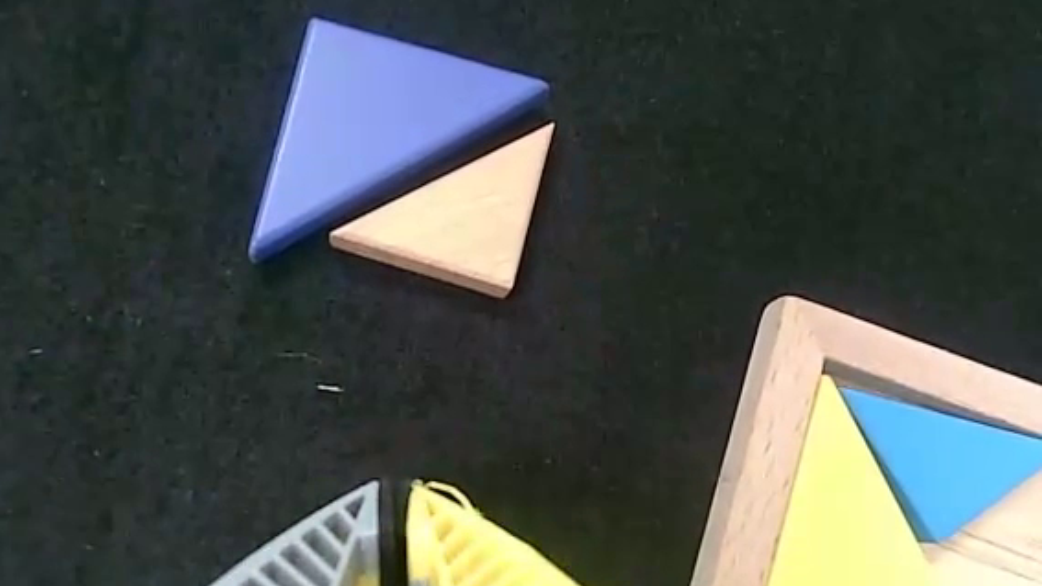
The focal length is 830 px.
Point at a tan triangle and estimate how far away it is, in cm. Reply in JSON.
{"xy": [454, 215], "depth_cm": 16.1}
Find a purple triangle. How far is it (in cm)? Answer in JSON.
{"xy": [372, 123], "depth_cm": 16.2}
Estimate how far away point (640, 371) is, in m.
0.167
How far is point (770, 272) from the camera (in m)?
0.173
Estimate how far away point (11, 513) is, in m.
0.148
